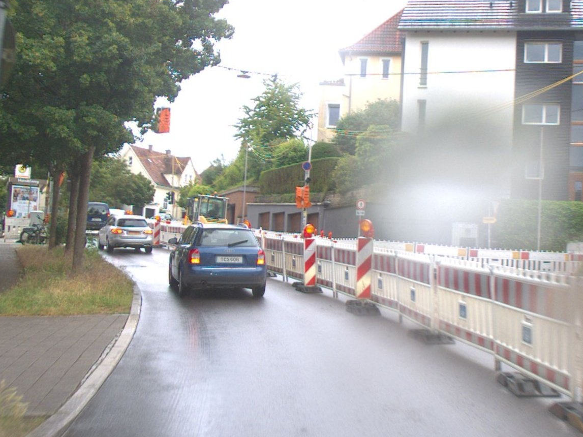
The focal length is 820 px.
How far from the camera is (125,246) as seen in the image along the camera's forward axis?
33.3 m

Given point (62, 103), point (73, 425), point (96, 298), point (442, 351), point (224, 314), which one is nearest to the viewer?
point (73, 425)

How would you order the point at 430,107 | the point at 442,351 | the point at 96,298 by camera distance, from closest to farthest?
the point at 442,351 → the point at 96,298 → the point at 430,107

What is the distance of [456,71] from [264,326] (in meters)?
29.0

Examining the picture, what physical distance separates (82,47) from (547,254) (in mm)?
22344

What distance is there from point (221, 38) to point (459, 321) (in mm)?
10279

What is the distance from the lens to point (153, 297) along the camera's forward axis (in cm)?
1645

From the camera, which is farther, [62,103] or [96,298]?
[62,103]

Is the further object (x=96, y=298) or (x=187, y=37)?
(x=187, y=37)

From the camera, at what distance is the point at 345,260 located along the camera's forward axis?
16.5 metres

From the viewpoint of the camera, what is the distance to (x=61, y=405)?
6.75m

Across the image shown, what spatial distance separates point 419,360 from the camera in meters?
9.18

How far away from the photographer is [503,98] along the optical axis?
38077 millimetres

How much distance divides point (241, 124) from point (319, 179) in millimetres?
36308

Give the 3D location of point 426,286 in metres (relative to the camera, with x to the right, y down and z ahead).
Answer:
(1.88, 0.90, 11.34)

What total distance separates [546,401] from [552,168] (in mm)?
31931

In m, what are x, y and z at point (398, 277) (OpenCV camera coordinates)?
(1.73, 0.91, 13.13)

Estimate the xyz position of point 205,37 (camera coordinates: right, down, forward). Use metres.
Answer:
(-1.88, -3.77, 18.32)

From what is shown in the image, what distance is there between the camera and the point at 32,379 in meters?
7.89

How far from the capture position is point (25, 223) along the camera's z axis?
36.8 metres

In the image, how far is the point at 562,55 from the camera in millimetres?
37704

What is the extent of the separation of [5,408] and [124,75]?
12.0 metres

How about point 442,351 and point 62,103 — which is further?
point 62,103
